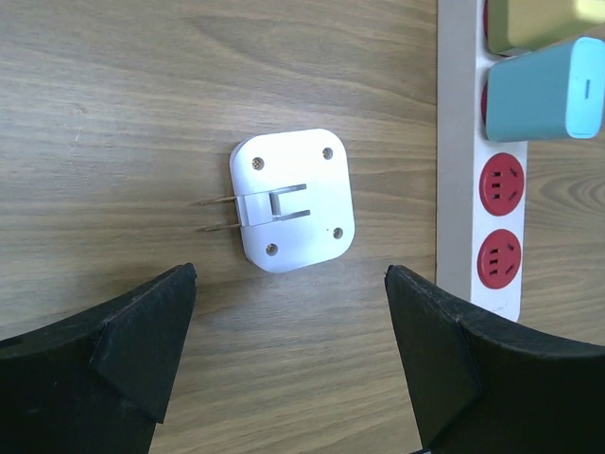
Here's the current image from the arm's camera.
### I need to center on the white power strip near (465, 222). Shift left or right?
Going by the photo, right.

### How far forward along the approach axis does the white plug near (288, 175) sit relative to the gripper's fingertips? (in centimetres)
Close to 4.7 cm.

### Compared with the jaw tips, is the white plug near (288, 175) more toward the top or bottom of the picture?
The white plug near (288, 175) is closer to the top edge than the jaw tips.

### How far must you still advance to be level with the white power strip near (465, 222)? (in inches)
About 2.3 in.

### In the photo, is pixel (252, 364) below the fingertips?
Yes.

